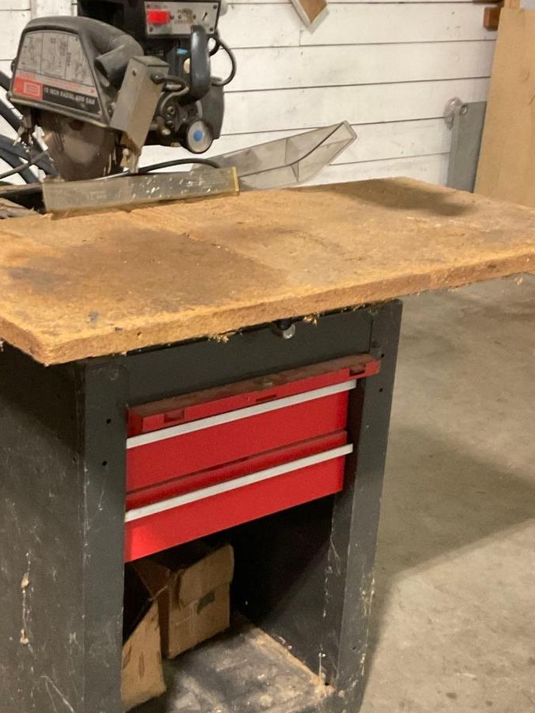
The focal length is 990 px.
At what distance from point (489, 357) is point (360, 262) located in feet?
6.66

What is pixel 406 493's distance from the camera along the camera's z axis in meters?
2.39

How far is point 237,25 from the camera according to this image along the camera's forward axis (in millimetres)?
3610

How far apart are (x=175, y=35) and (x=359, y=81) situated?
2622mm

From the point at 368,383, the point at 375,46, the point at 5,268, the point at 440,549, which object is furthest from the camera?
the point at 375,46

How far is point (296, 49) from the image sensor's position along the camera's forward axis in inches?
149

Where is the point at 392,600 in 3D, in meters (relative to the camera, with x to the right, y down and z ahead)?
(0.25, 0.49, 2.00)

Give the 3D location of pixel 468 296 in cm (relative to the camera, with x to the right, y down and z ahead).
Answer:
(77, -23, 385)

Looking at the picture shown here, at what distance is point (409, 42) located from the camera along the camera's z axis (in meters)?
4.12

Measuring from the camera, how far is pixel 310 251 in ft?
4.38

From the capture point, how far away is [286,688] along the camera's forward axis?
65.9 inches

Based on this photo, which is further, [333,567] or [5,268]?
[333,567]

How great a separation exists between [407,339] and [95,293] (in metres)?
2.32

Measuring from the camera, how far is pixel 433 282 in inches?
49.8

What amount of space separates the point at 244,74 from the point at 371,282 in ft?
8.76

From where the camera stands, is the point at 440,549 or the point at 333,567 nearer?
the point at 333,567

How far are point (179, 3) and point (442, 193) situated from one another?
1.79 feet

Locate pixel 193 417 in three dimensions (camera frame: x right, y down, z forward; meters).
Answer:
(-0.10, 0.08, 1.29)

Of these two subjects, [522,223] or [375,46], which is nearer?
[522,223]

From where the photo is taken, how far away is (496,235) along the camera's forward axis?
144cm

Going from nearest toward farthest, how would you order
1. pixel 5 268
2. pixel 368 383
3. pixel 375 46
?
pixel 5 268
pixel 368 383
pixel 375 46

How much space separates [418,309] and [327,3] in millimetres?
1230

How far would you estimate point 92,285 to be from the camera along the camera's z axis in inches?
45.6
